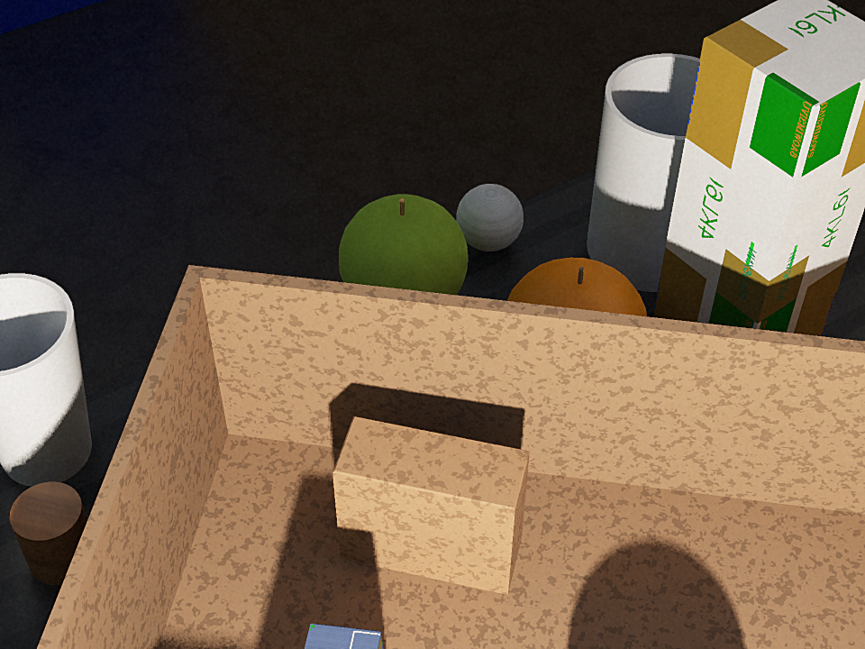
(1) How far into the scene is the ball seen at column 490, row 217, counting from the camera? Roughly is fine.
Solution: Around 76 centimeters
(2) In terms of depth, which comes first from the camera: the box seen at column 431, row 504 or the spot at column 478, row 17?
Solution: The box seen at column 431, row 504
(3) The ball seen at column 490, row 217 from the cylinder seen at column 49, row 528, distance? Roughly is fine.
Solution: Around 30 centimeters
